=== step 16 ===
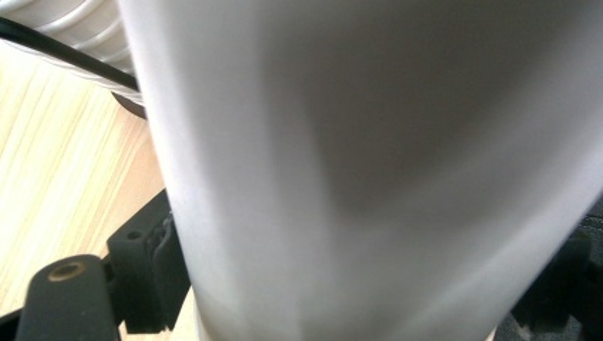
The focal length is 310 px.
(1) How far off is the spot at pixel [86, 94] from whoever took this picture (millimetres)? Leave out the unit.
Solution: 235
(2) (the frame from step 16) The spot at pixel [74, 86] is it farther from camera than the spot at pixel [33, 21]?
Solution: yep
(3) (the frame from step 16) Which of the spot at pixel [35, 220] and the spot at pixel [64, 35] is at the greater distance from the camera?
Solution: spot at pixel [35, 220]
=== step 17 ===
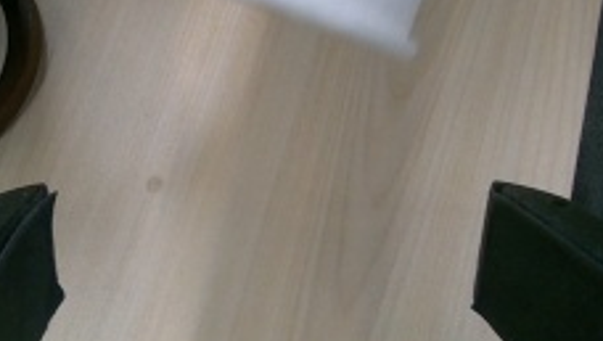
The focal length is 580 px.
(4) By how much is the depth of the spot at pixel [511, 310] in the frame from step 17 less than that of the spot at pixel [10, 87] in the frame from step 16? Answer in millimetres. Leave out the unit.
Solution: 159
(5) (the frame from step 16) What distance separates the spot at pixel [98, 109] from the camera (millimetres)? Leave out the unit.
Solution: 232
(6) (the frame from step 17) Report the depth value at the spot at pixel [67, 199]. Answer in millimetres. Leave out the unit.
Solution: 203
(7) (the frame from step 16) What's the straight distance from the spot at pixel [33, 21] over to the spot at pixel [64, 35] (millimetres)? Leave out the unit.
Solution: 10
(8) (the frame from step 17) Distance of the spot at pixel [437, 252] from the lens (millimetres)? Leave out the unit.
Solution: 218
